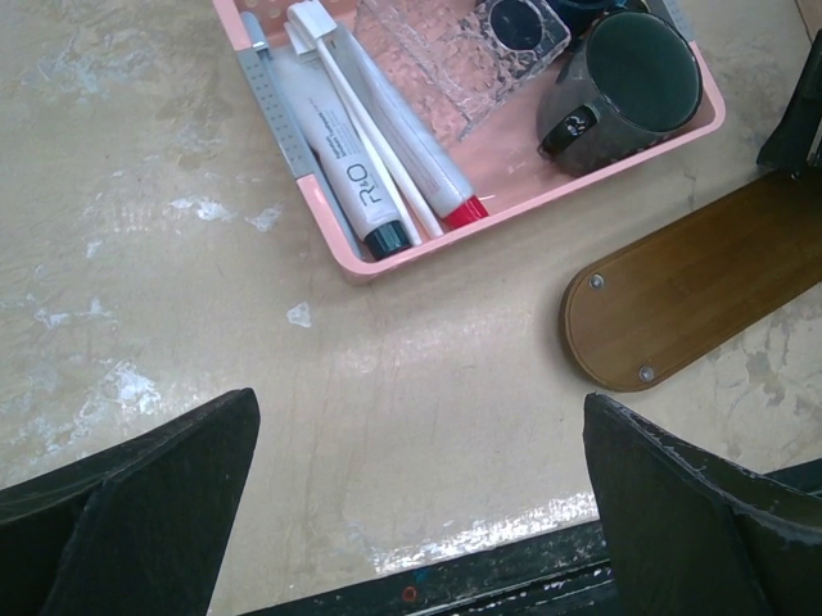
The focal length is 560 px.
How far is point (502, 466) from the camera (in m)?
0.395
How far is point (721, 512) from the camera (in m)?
0.074
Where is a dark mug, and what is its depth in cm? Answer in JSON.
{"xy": [622, 99], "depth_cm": 35.4}
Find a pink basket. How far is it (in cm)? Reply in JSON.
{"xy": [520, 182], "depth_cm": 43.0}
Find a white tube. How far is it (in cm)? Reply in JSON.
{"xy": [320, 112], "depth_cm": 37.2}
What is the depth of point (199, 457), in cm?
11.2
